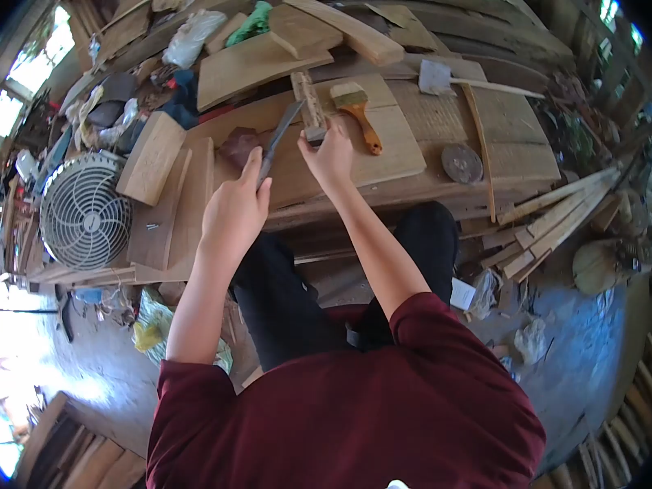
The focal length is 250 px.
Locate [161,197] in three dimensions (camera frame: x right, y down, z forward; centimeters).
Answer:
(-32.7, -9.6, 41.7)

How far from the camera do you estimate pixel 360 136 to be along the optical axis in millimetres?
445

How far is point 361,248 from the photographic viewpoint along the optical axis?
0.379m

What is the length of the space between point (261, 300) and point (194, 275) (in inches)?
9.81

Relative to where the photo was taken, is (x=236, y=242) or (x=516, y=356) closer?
(x=236, y=242)

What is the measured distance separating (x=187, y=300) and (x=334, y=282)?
82.1 centimetres

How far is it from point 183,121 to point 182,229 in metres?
0.301

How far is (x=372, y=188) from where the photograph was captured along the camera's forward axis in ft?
1.566

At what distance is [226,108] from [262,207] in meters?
0.409

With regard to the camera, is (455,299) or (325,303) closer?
(455,299)

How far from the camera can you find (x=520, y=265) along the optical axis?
2.138 ft

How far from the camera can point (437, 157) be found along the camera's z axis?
470 mm

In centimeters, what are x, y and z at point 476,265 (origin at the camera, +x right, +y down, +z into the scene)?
(70.7, 9.4, 102.2)

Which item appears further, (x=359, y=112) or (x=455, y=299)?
(x=455, y=299)

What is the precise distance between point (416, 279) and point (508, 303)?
995mm

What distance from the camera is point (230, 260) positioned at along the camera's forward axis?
28.2 centimetres

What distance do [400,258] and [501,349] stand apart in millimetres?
1082

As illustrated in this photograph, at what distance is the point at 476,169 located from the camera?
44.8cm

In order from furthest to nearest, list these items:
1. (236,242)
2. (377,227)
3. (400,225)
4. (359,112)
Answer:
1. (400,225)
2. (359,112)
3. (377,227)
4. (236,242)

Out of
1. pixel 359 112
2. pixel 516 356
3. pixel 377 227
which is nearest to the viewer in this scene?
pixel 377 227

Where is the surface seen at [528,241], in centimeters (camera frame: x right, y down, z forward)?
(68.7, -1.7, 64.6)

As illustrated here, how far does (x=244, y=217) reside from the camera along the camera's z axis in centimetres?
28.8

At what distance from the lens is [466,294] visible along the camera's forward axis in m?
0.940
